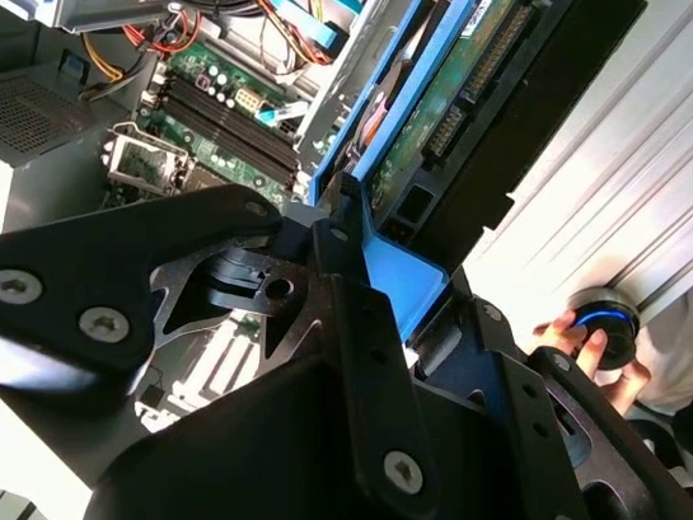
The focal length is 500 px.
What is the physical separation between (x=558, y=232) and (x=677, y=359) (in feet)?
1.291

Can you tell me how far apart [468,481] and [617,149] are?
16.40 inches

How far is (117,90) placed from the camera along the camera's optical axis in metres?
0.458

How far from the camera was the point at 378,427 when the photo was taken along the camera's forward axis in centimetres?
7.0

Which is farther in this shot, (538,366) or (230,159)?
(230,159)

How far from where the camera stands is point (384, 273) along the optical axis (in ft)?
0.439

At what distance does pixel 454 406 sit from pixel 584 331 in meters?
0.425

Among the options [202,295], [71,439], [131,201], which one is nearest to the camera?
[71,439]

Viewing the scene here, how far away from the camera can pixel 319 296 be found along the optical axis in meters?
0.098

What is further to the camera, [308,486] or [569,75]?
[569,75]

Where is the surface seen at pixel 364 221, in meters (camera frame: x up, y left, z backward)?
(0.010, -0.005, -0.138)

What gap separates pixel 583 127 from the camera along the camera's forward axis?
1.357ft

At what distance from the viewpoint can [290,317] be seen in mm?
117

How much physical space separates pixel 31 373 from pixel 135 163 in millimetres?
451

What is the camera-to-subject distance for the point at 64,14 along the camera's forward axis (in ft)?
0.940

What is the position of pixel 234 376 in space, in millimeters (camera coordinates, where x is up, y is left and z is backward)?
(-118, 112, -506)

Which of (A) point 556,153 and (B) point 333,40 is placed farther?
(A) point 556,153

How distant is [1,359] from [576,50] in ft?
0.404

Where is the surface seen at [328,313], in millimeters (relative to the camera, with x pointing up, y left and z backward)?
(-10, 3, -91)

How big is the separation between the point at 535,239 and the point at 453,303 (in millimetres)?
366

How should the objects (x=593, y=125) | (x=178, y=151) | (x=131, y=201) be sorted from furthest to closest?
(x=131, y=201), (x=178, y=151), (x=593, y=125)

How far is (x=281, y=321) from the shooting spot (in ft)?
0.383

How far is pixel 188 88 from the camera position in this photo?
0.432 m
